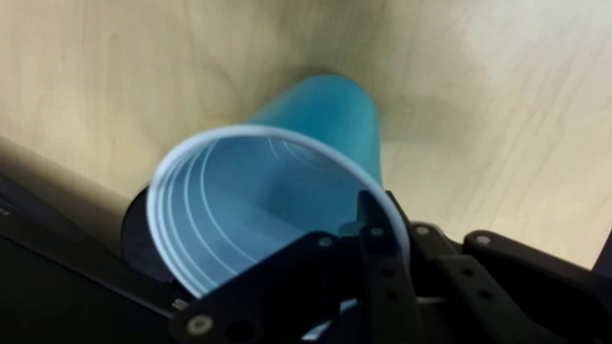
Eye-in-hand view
camera range to pixel <228, 106>: 271 mm
distance between pixel <534, 338> and pixel <96, 122>: 326 mm
pixel <534, 338> camera depth: 72 mm
spatial distance pixel <34, 280> to pixel <452, 30>: 294 mm
pixel <96, 122> distance from viewpoint: 305 mm
